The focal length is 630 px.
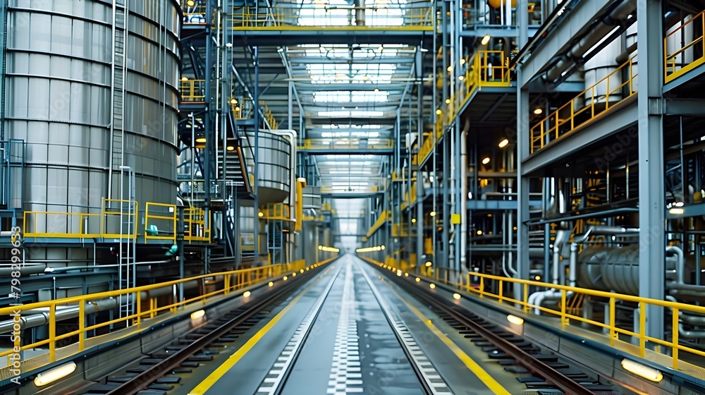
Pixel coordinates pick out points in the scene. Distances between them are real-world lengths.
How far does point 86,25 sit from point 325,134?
4611 cm

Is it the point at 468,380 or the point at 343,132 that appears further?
the point at 343,132

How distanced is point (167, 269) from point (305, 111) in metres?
37.3

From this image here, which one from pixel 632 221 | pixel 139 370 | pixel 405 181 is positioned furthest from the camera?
pixel 405 181

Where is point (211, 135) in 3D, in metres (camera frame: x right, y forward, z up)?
(-5.75, 25.64, 2.52)

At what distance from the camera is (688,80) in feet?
32.3

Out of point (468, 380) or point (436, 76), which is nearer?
point (468, 380)

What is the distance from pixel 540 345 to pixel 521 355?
1.36 m

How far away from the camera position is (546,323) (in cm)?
1150

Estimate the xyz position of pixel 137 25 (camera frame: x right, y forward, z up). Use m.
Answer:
(-6.37, 18.61, 5.11)

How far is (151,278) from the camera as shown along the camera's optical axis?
762 inches

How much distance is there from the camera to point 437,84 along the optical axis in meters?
36.5

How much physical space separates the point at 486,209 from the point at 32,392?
21.3 metres

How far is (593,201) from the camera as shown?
81.0ft

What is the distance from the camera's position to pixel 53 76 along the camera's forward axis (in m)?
16.6

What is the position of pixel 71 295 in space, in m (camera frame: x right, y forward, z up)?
(-6.66, 14.86, -2.31)

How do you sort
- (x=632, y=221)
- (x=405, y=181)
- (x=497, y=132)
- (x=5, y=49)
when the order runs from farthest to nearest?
1. (x=405, y=181)
2. (x=497, y=132)
3. (x=632, y=221)
4. (x=5, y=49)

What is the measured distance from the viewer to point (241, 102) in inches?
1454

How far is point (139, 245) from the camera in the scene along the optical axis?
59.0ft

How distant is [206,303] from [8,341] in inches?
171

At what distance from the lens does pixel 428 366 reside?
9.61 meters

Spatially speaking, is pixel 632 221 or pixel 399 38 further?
pixel 399 38

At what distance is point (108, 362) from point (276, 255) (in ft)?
125
